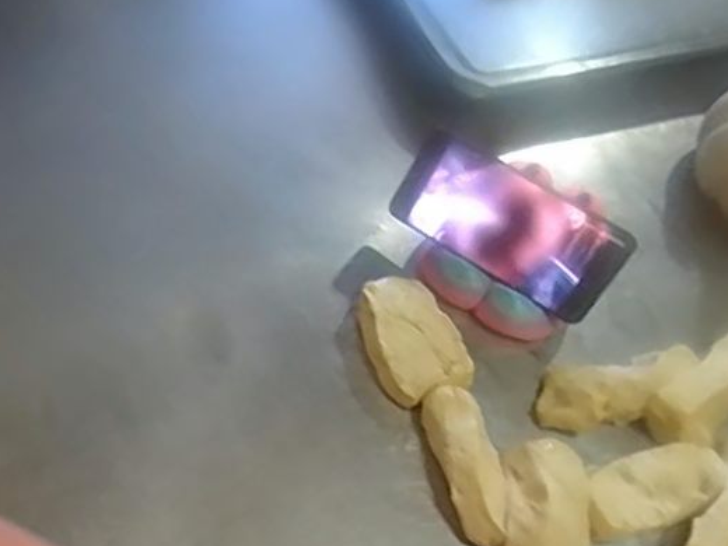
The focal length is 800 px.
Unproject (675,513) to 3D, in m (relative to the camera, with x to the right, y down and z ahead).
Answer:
(0.199, 0.157, 0.563)

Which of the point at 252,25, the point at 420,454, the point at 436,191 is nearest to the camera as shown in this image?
the point at 420,454

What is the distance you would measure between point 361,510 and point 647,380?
225mm

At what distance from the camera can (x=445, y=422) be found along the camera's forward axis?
0.546m

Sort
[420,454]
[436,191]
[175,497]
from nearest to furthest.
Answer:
[175,497] → [420,454] → [436,191]

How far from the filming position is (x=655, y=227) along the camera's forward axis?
75.5cm

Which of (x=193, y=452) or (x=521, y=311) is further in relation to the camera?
(x=521, y=311)

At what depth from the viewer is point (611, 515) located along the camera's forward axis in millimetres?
552

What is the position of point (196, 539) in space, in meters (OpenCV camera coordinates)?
(-0.108, 0.171, 0.499)

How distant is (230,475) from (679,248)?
44.6 cm

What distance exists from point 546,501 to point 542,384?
0.346 ft

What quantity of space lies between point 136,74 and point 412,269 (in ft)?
1.058

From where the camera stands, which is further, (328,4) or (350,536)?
(328,4)

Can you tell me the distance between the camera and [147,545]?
0.488 metres

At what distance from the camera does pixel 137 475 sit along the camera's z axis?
1.705 ft

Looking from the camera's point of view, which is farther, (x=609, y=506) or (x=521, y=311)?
(x=521, y=311)

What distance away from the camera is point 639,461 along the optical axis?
581 millimetres

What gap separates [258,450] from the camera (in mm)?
546

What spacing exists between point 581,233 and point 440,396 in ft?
0.517

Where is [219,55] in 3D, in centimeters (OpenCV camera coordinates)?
(-14.1, -21.0, 75.9)

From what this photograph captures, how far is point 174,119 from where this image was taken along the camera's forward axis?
0.725 metres

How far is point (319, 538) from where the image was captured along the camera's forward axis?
1.691ft

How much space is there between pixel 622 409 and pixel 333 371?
202 mm
